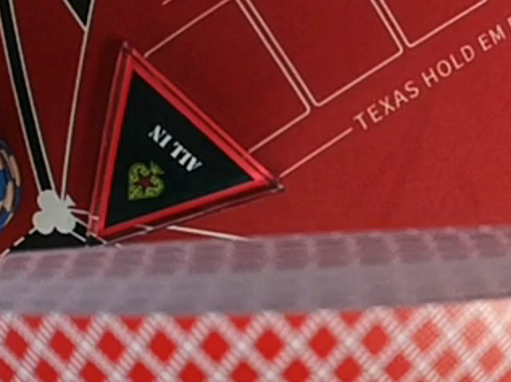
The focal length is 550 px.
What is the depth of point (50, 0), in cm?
15.5
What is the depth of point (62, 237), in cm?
17.7
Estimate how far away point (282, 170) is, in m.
0.181
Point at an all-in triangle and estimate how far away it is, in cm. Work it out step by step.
Pixel: (173, 166)
Edge pixels: (93, 234), (203, 113)
Size in the image = √((203 − 93)² + (234 − 113)²) = 164 px
True size ≈ 5.4 cm
Depth = focal length × true size / size in the image = 550 × 5.4 / 164 = 18.1 cm
